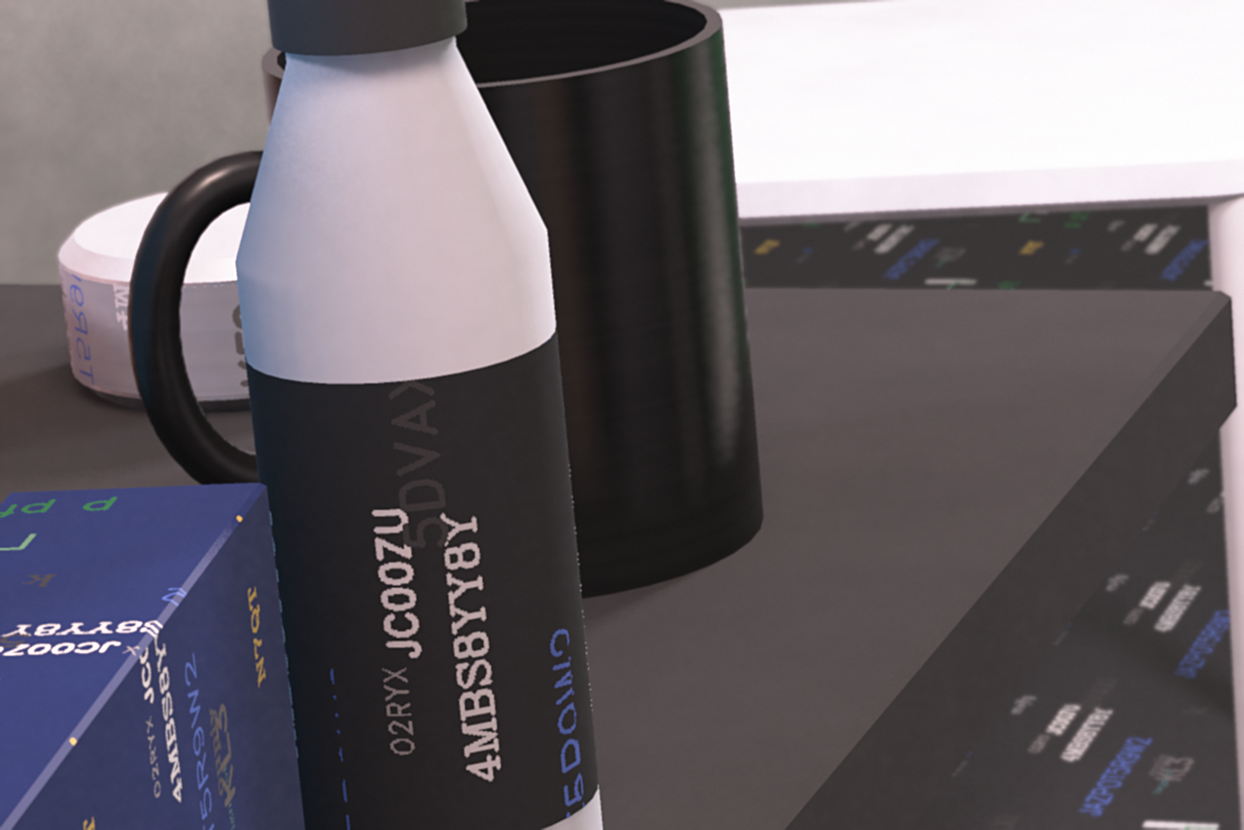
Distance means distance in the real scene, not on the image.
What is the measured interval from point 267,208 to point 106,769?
139 mm

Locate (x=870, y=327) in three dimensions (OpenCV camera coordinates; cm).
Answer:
(5.6, -2.0, 106.6)

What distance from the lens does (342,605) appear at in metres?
0.722

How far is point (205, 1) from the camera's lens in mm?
4011

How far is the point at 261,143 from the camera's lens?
406.9 centimetres

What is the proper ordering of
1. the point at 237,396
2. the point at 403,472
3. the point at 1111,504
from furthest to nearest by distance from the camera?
the point at 237,396, the point at 1111,504, the point at 403,472

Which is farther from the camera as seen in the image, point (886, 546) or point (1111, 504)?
point (1111, 504)

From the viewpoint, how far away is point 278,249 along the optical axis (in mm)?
712

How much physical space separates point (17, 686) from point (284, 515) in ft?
0.400

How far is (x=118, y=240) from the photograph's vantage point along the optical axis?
41.71 inches

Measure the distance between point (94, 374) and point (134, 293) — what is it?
176mm

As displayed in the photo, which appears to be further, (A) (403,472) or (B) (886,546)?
(B) (886,546)

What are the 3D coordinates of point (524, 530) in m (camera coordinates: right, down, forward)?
(-0.015, 0.018, 0.723)

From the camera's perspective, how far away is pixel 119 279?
40.94 inches

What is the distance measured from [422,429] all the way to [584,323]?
0.561 ft

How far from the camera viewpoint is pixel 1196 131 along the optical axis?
2.342m

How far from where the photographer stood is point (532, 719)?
730 mm

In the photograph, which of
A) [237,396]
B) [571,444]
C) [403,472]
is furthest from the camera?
[237,396]

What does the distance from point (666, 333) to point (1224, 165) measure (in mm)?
1451

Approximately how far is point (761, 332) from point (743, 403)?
156 mm

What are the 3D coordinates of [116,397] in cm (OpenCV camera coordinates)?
(-11.3, -0.4, 105.3)

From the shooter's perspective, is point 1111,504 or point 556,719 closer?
point 556,719

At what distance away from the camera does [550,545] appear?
2.390 feet
